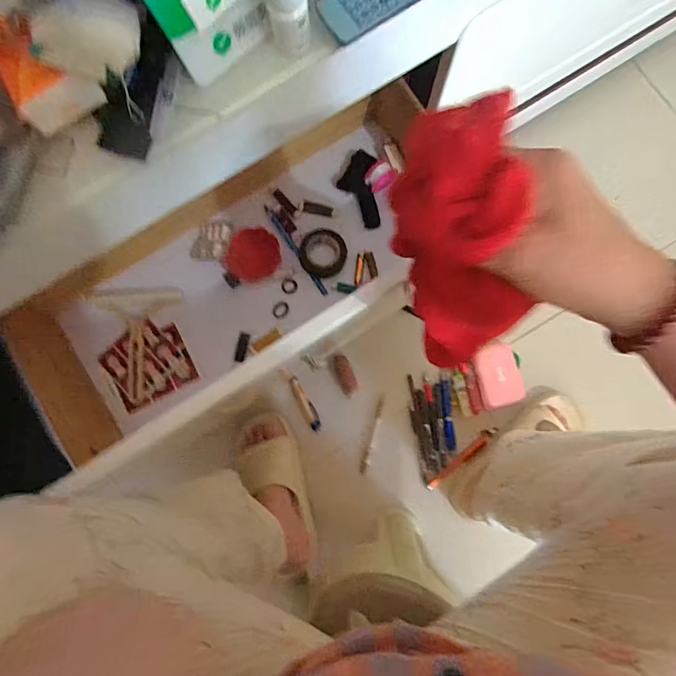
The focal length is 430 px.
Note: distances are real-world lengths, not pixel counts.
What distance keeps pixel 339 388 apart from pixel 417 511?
23.0 cm

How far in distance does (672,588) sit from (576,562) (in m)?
0.066

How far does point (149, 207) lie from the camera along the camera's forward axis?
0.397 metres

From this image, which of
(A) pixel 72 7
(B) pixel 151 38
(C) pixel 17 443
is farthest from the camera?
(C) pixel 17 443

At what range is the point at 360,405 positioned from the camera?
72.2cm

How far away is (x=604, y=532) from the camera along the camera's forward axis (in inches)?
13.12

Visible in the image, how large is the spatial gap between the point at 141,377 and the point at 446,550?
1.655 ft

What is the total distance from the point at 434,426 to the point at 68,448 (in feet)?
1.708

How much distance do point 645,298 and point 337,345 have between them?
0.531m

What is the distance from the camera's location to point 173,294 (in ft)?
1.898

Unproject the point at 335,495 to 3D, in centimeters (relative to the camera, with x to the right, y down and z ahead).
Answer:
(-0.4, 25.3, 68.9)

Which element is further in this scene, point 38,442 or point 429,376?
point 429,376

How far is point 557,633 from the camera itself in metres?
0.341

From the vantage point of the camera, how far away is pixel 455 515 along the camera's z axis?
0.670m

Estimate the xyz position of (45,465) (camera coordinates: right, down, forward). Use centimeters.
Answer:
(-38.6, 16.8, 56.7)

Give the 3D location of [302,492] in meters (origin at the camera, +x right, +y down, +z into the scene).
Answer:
(-0.056, 0.246, 0.685)

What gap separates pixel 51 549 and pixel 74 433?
25.5 centimetres

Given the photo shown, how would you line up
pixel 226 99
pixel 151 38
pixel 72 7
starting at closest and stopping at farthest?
pixel 72 7 < pixel 151 38 < pixel 226 99

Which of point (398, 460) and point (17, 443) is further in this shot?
point (398, 460)

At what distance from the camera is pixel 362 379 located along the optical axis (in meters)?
0.725

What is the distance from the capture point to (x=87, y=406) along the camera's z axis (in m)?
0.540

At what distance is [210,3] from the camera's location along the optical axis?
305 millimetres

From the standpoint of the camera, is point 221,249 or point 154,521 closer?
point 154,521
